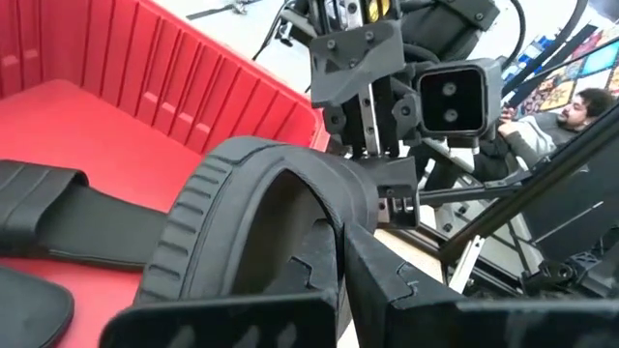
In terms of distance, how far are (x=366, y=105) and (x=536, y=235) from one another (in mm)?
3590

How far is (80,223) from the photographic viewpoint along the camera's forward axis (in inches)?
14.22

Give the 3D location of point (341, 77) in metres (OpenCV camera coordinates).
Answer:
(0.017, -0.057, 0.179)

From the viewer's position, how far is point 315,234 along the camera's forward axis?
9.2 centimetres

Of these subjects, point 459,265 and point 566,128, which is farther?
point 566,128

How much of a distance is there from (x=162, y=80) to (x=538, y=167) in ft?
2.11

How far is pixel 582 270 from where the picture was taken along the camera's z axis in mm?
641

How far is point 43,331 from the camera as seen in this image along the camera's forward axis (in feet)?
0.94

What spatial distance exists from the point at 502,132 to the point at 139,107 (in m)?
2.23

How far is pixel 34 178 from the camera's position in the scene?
0.34 metres

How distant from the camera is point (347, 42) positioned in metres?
0.20

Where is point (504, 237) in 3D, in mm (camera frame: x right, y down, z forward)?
(1720, 535, 2776)

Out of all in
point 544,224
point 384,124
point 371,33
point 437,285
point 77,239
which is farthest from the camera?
point 544,224

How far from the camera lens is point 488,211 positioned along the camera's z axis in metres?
0.61

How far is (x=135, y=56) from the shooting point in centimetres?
47.9

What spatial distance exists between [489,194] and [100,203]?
62.8cm

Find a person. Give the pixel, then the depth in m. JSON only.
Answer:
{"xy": [576, 116], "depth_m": 2.115}

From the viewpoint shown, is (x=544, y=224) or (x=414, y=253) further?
(x=544, y=224)
